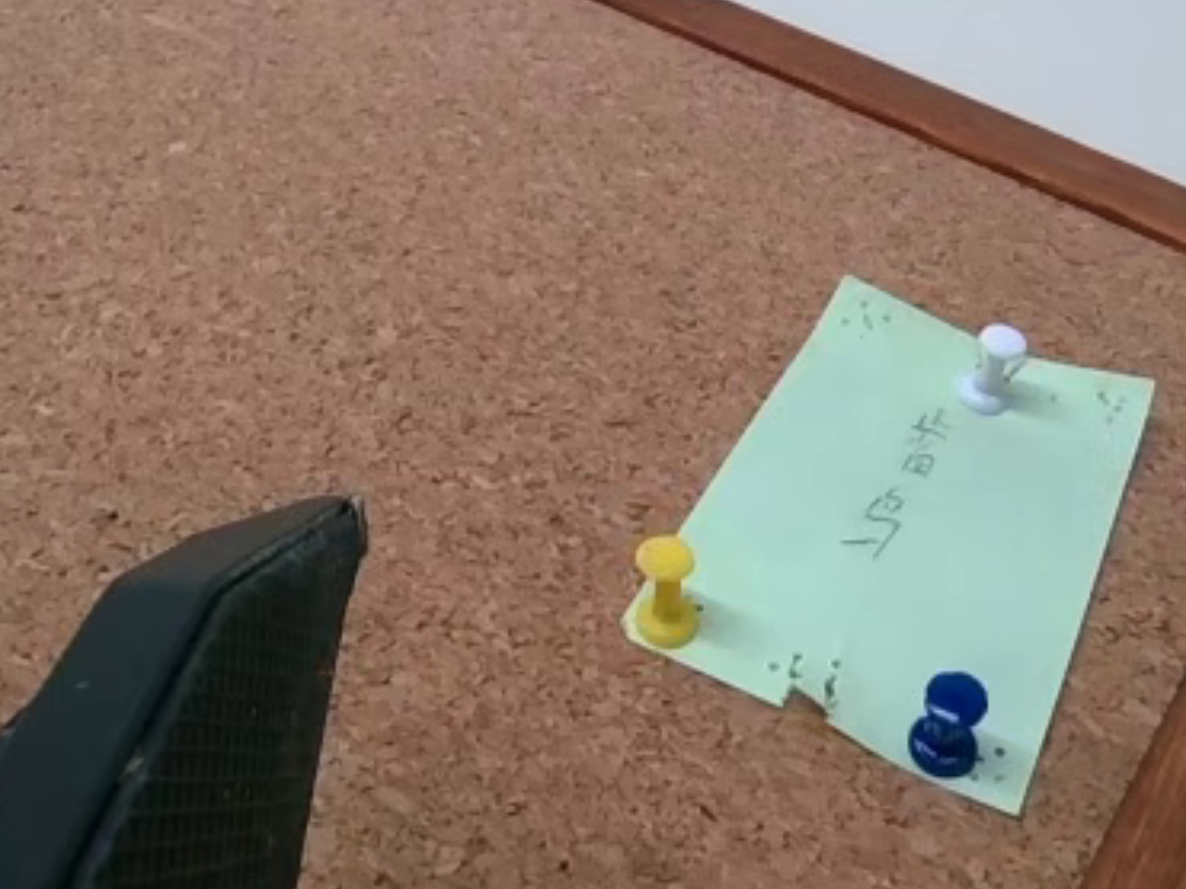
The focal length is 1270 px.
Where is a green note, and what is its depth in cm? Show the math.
Location: (919, 532)
Opposite edges: (720, 469), (1087, 600)
Span in pixels = sqrt((1087 - 720)**2 + (600 - 469)**2) = 390 px
Physical span ~ 5.0 cm
Distance = focal length * physical span / span in pixels = 1270 * 5.0 / 390 = 16.3 cm
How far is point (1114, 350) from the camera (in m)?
0.198
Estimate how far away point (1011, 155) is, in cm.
23.4
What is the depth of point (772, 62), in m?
0.251
